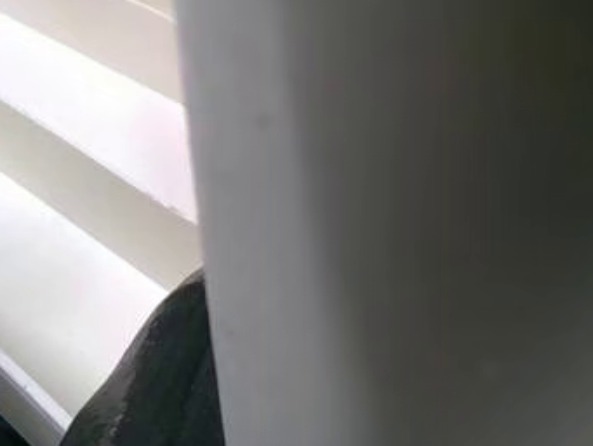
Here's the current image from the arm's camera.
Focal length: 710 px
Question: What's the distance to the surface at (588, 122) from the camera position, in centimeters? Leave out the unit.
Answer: 4.7

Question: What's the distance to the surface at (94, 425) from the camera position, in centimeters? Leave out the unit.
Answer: 6.3

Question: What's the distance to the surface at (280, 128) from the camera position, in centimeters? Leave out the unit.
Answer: 5.4

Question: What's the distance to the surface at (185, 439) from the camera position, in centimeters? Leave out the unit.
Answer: 6.0

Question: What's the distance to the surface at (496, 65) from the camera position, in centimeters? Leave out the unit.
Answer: 4.6

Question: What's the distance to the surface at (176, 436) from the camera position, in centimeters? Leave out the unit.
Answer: 6.0

